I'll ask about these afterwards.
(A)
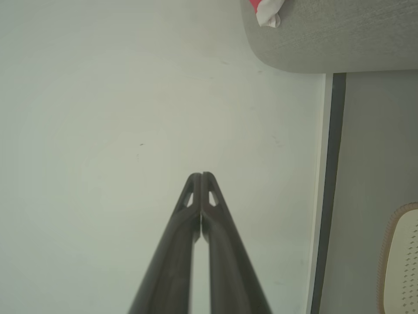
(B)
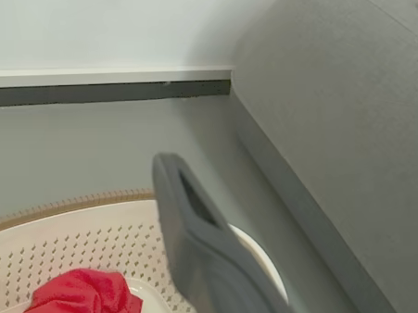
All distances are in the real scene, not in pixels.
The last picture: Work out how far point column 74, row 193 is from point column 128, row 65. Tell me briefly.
About 26.8 centimetres.
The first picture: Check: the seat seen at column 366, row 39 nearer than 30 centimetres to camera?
Yes
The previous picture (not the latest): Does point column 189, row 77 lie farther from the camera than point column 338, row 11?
Yes
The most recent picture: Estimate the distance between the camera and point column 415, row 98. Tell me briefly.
It's 58.6 centimetres away.
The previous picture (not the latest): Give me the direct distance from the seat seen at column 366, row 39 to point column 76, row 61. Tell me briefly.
approx 59.2 centimetres
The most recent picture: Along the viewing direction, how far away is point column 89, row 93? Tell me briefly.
Around 78.4 centimetres.
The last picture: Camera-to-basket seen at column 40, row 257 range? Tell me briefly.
46.5 centimetres, roughly.
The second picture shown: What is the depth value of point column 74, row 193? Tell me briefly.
Close to 64.4 centimetres.
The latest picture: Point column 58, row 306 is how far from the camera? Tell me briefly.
Roughly 47.3 centimetres from the viewpoint.
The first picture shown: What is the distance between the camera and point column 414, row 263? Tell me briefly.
About 40.1 centimetres.
